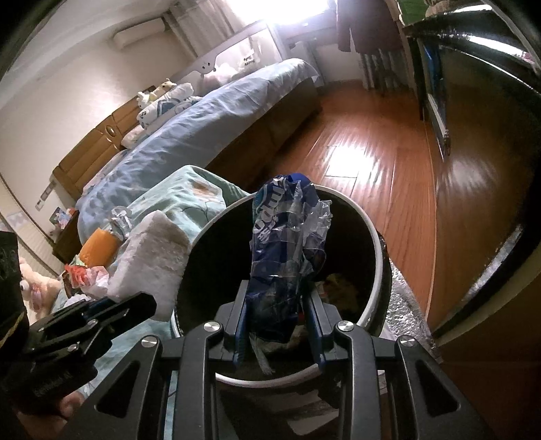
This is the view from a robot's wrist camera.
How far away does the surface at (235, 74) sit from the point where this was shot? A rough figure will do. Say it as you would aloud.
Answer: One hundred forty-seven centimetres
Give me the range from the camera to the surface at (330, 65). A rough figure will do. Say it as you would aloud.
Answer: One hundred fifty-seven centimetres
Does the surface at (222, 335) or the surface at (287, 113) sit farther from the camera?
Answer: The surface at (287, 113)
